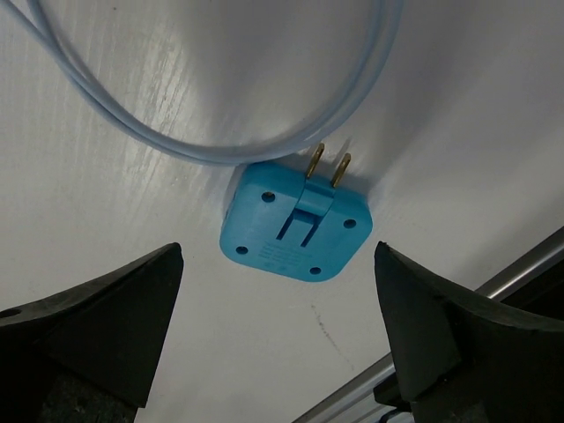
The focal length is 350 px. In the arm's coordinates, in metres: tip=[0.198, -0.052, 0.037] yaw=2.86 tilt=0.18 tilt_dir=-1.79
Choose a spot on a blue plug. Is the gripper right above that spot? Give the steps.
Blue plug: pixel (293, 225)
Where the gripper would land: (278, 230)
Error right in the image ≈ 0.007 m
Error up in the image ≈ 0.003 m
Image right, in the arm's axes = (cos(yaw), sin(yaw)) = (cos(2.86), sin(2.86)) = (-0.961, 0.278)
Image up, in the arm's axes = (-sin(yaw), cos(yaw)) = (-0.278, -0.961)
Move = error right × image right + error up × image up = 0.007 × (-0.961, 0.278) + 0.003 × (-0.278, -0.961) = (-0.008, -0.001) m
Goal = tip + move = (0.198, -0.052) + (-0.008, -0.001) = (0.190, -0.053) m
Length of the move = √((-0.008)² + (-0.001)²) = 0.008 m
Lined up (within 0.02 m)? 0.008 < 0.02, so yes
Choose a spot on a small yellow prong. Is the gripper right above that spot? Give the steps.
Small yellow prong: pixel (339, 172)
Where the gripper would land: (278, 230)
Error right in the image ≈ 0.028 m
Error up in the image ≈ 0.022 m
Image right, in the arm's axes = (cos(yaw), sin(yaw)) = (cos(2.86), sin(2.86)) = (-0.961, 0.278)
Image up, in the arm's axes = (-sin(yaw), cos(yaw)) = (-0.278, -0.961)
Move = error right × image right + error up × image up = 0.028 × (-0.961, 0.278) + 0.022 × (-0.278, -0.961) = (-0.033, -0.013) m
Goal = tip + move = (0.198, -0.052) + (-0.033, -0.013) = (0.165, -0.065) m
Length of the move = √((-0.033)² + (-0.013)²) = 0.035 m
Lined up (within 0.02 m)? 0.035 ≥ 0.02, so no
